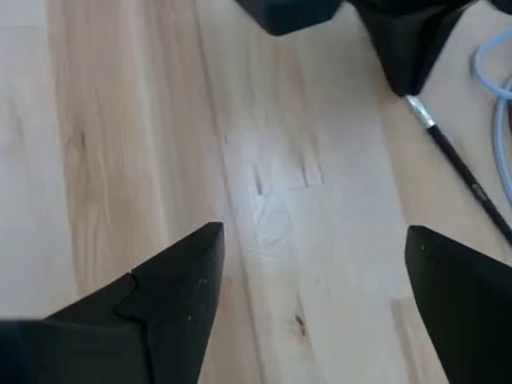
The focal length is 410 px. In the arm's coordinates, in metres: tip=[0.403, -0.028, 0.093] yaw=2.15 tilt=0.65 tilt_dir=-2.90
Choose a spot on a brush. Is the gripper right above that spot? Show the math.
Brush: pixel (459, 162)
Going straight down, the gripper lands at: (248, 256)
Gap right in the image ≈ 0.129 m
Gap up in the image ≈ 0.058 m
Image right, in the arm's axes = (cos(yaw), sin(yaw)) = (cos(2.15), sin(2.15)) = (-0.547, 0.837)
Image up, in the arm's axes = (-sin(yaw), cos(yaw)) = (-0.837, -0.547)
Move = gap right × image right + gap up × image up = 0.129 × (-0.547, 0.837) + 0.058 × (-0.837, -0.547) = (-0.119, 0.076) m
Target = tip + move = (0.403, -0.028) + (-0.119, 0.076) = (0.284, 0.048) m
Length of the move = √((-0.119)² + 0.076²) = 0.141 m
Lined up (within 0.02 m)? 0.141 ≥ 0.02, so no
